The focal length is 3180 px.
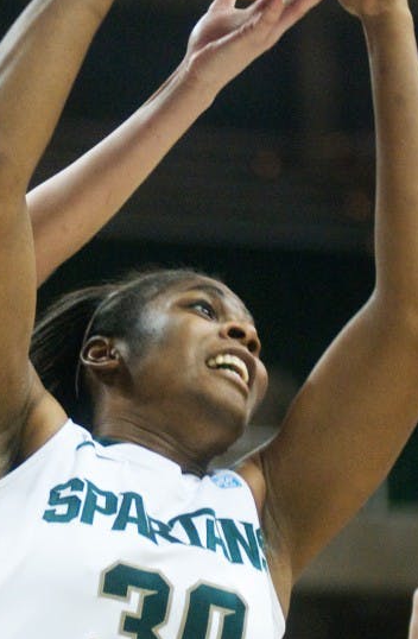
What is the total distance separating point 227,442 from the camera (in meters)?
5.19

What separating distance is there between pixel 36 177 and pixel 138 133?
26991mm

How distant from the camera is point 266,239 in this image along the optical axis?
36.4 m

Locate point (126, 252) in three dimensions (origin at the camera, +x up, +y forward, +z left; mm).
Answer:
(752, 35613, 924)

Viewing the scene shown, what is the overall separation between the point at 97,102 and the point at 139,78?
0.67 m

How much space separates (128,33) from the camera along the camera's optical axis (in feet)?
113

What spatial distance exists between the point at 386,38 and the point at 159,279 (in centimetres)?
59

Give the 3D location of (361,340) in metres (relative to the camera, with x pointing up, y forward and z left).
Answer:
(-0.03, 5.32, -0.26)

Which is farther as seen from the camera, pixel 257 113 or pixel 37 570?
pixel 257 113

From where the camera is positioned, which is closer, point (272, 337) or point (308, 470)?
point (308, 470)

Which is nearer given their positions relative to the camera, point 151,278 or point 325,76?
point 151,278

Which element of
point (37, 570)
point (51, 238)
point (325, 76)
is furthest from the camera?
point (325, 76)

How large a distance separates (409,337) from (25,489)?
2.82ft

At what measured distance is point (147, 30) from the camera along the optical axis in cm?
3445

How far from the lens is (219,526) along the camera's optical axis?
4.86 metres

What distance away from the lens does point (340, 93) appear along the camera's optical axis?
35.4 m

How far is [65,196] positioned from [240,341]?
0.51 m

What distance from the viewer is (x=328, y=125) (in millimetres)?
35604

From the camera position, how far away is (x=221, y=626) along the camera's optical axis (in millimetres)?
4612

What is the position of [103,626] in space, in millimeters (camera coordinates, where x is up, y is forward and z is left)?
(-431, 4465, 148)

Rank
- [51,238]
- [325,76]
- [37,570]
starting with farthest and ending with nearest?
[325,76], [51,238], [37,570]

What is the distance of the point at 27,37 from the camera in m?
4.65

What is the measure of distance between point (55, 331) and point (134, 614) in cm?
152
